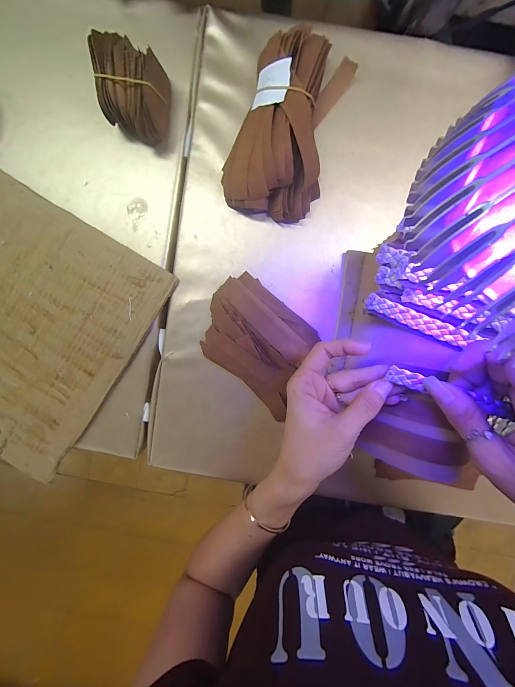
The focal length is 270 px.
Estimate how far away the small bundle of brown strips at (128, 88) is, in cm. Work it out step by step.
Opposite edges: (126, 36), (144, 144)
Physical size ≈ 11.2 cm
Size in pixels = √((144 − 126)² + (144 − 36)²) = 109 px
Depth = focal length × physical size ÷ size in pixels = 270 × 11.2 ÷ 109 = 27.7 cm
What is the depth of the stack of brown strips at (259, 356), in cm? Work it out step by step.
Opposite edges: (244, 272), (282, 421)
Physical size ≈ 17.4 cm
Size in pixels = √((282 − 244)² + (421 − 272)²) = 154 px
Depth = focal length × physical size ÷ size in pixels = 270 × 17.4 ÷ 154 = 30.5 cm
